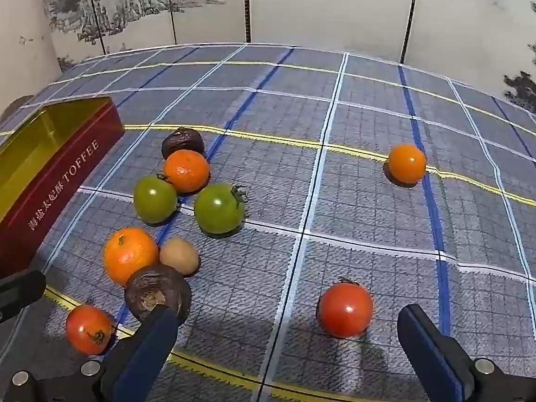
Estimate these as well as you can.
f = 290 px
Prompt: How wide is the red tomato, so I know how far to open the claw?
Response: Roughly 1.2 in.

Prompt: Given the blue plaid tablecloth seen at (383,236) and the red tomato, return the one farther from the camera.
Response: The blue plaid tablecloth.

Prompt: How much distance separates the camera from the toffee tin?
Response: Roughly 8.3 in.

